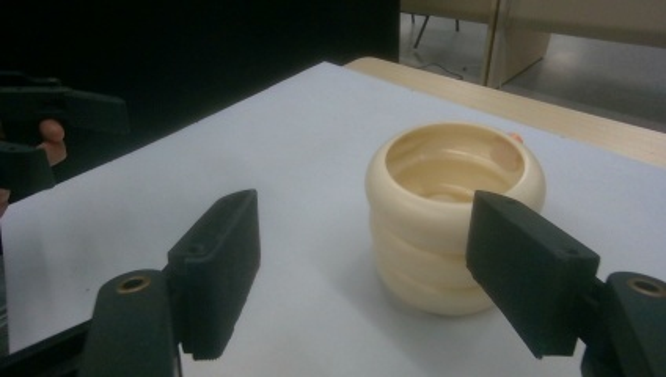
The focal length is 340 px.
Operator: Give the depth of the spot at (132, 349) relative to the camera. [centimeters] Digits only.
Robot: 4.9
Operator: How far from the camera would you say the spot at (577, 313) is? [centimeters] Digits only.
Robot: 6.9
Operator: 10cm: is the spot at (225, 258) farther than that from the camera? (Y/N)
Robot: N
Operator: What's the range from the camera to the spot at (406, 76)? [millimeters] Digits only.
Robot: 561
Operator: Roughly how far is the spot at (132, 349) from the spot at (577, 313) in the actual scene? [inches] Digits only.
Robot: 3.2
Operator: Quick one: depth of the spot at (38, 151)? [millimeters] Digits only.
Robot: 169
